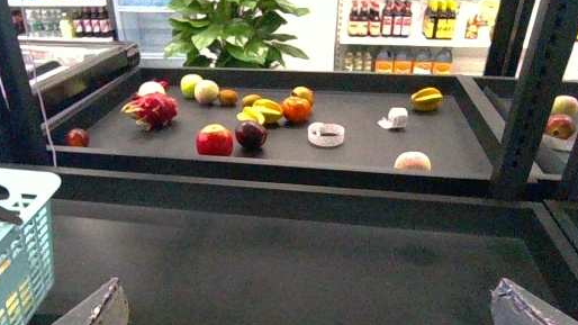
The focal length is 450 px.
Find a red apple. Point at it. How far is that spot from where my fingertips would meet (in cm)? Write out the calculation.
Where the fingertips would meet: pixel (298, 288), depth ≈ 10.0 cm
Red apple: pixel (215, 141), depth ≈ 110.5 cm
Ahead = object depth - fingertip depth = 110.5 - 10.0 = 100.5 cm
Right of the fingertips ≈ -12.6 cm
Down from the fingertips ≈ -13.9 cm
Straight-line distance = √(ahead² + right² + down²) = √(100.5² + (-12.6)² + (-13.9)²) = 102.2 cm
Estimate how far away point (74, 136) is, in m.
1.17
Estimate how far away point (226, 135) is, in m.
1.12
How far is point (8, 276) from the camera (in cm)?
54.5
